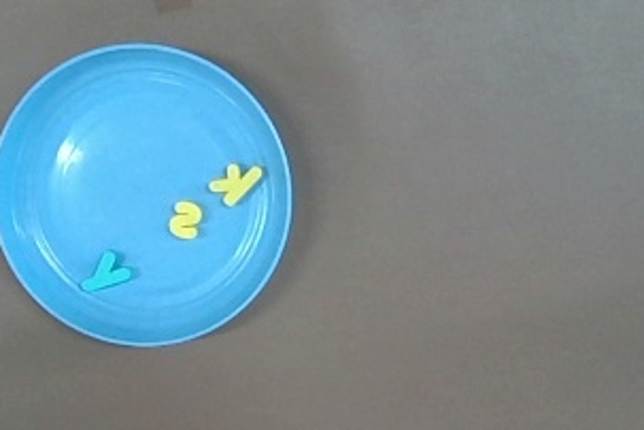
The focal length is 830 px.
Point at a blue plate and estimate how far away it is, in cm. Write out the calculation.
Position in the image: (139, 177)
Opposite edges: (141, 45), (141, 345)
Apparent size = 345 − 45 = 300 px
Actual size ≈ 19.8 cm
Depth = focal length × actual size ÷ apparent size = 830 × 19.8 ÷ 300 = 54.8 cm
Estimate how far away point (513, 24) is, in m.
0.55
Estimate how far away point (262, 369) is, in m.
0.58
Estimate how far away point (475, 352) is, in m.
0.58
